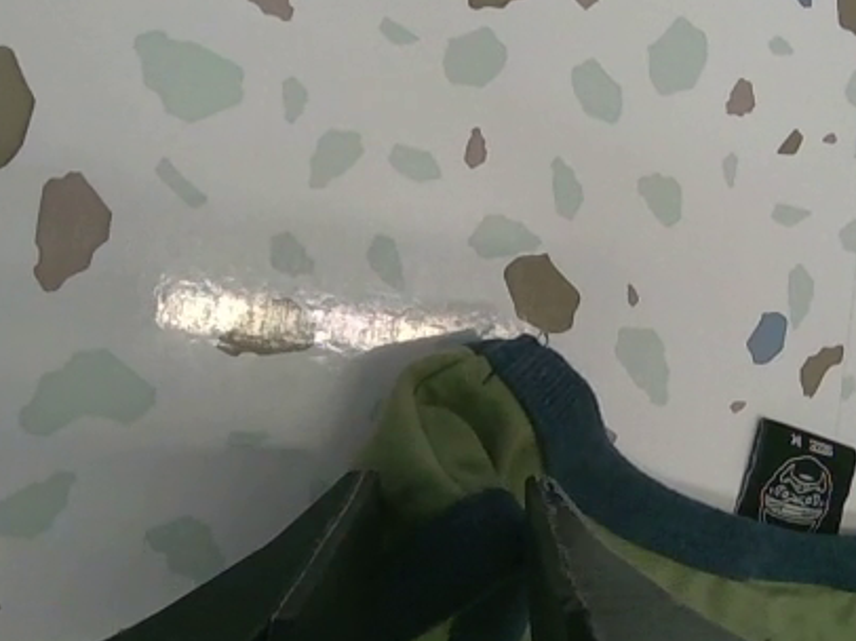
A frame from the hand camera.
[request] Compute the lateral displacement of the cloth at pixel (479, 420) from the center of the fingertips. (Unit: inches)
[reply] 0.2 inches to the right
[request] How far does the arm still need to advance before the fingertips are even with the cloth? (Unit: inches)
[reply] 0.7 inches
